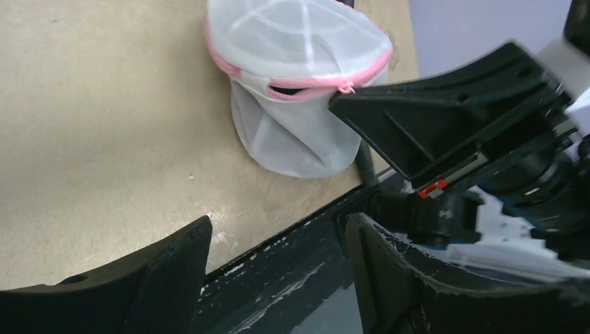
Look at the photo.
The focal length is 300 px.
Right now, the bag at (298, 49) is 121 millimetres from the gripper tips.
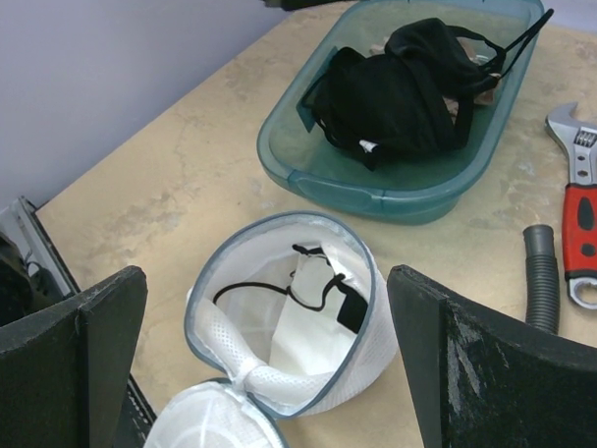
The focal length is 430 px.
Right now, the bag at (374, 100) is 350 millimetres from the gripper tips.
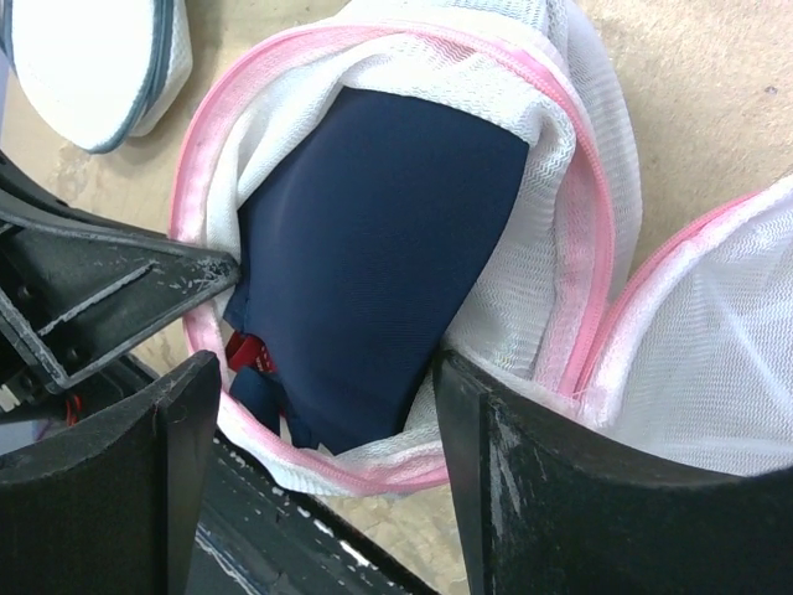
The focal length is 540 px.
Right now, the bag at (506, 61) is 87 millimetres from the gripper tips.
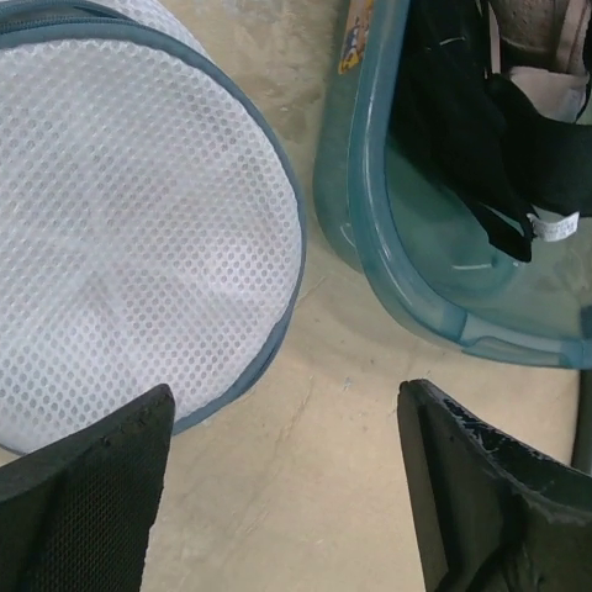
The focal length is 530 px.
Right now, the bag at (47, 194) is 113 millimetres from the gripper tips.
